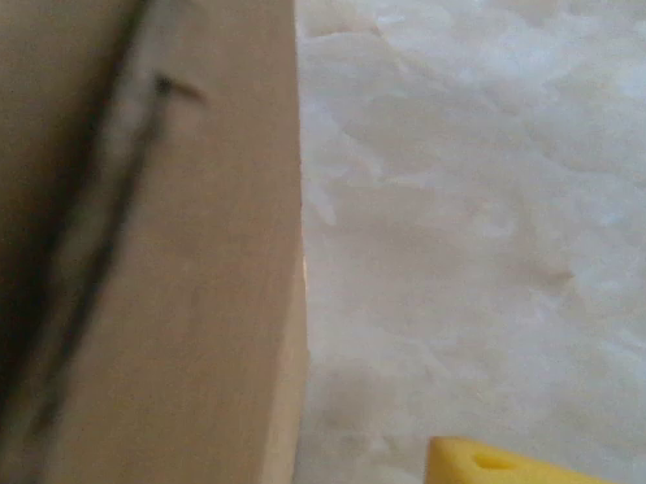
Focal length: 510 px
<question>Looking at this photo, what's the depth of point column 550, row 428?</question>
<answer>That's 161 millimeters.</answer>
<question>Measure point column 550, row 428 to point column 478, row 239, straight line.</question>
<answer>About 68 millimeters.</answer>
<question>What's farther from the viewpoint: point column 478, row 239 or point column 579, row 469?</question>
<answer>The more distant is point column 478, row 239.</answer>
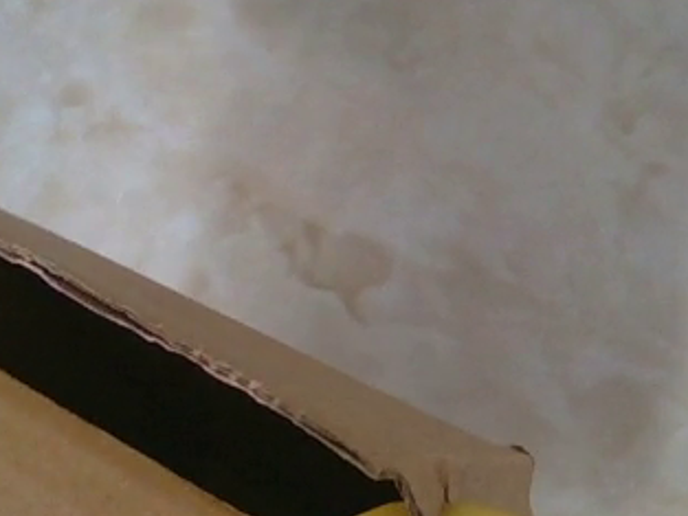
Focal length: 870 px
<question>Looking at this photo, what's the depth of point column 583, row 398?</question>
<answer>That's 267 millimeters.</answer>
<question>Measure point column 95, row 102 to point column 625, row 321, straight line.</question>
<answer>About 233 millimeters.</answer>
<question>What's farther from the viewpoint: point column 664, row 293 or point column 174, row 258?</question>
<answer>The more distant is point column 174, row 258.</answer>
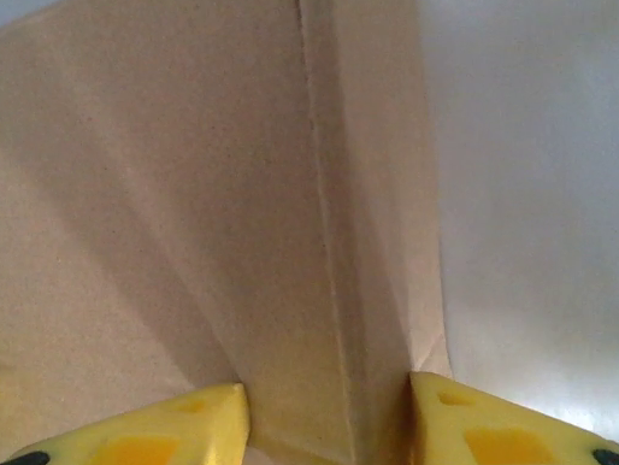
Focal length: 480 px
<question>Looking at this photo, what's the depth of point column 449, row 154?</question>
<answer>That's 107 millimeters.</answer>
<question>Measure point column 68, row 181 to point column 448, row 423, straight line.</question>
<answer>About 89 millimeters.</answer>
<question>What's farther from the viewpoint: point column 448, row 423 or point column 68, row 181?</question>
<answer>The more distant is point column 68, row 181.</answer>
